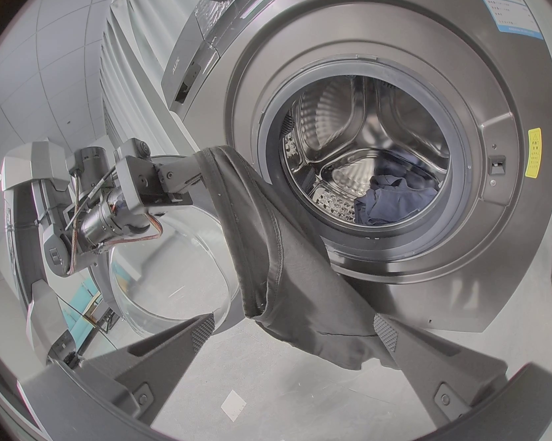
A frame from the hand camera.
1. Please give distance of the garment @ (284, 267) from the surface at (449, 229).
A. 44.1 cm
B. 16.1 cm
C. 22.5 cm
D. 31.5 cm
C
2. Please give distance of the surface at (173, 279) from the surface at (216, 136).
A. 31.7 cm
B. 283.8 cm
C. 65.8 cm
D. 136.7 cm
A
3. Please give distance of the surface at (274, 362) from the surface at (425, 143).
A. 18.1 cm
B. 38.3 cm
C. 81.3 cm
C
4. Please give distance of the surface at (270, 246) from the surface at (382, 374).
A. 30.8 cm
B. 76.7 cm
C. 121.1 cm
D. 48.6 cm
D
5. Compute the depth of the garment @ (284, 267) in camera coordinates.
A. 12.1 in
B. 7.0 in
B
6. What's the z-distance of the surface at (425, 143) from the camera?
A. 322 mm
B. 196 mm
A
